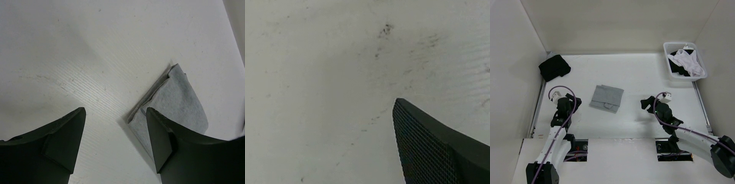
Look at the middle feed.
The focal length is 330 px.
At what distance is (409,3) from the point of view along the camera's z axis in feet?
0.716

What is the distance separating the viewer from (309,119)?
9.30 inches

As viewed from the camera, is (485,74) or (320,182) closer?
(485,74)

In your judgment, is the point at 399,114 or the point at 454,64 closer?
the point at 399,114

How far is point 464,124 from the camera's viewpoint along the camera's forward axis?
19.4 cm

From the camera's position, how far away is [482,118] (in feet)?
0.626

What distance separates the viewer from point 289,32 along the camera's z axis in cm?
25.7

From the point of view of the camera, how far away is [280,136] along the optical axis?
245mm

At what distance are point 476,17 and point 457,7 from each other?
1.3 centimetres

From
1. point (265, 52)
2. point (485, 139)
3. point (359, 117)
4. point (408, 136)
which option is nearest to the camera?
point (408, 136)

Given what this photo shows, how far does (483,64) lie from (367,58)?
7.1cm

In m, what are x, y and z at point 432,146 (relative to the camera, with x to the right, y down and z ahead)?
(0.019, 0.016, 0.104)

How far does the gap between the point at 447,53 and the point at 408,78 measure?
0.027 metres

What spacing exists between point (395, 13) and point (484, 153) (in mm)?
145

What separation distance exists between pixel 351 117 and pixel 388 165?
0.127 feet

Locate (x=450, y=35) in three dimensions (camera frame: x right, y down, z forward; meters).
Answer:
(0.049, -0.034, 0.204)

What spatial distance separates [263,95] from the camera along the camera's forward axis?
25.8cm

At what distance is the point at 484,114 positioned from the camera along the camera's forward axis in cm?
19.1

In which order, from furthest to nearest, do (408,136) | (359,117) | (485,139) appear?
(359,117)
(485,139)
(408,136)

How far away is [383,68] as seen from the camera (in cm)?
21.9

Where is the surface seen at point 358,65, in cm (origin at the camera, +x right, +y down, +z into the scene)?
(-0.7, -1.8, 22.7)

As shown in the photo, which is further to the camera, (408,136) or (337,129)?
(337,129)
